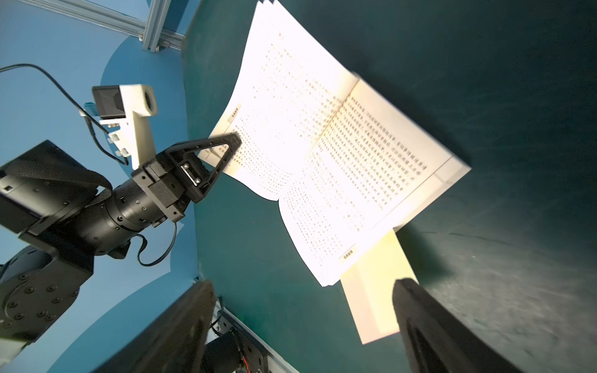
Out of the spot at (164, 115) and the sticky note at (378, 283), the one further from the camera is the spot at (164, 115).
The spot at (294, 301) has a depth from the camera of 29.5 centimetres.
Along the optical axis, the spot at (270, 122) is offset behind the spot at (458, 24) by 9.1 centimetres.
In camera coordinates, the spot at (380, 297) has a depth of 18.7 centimetres.
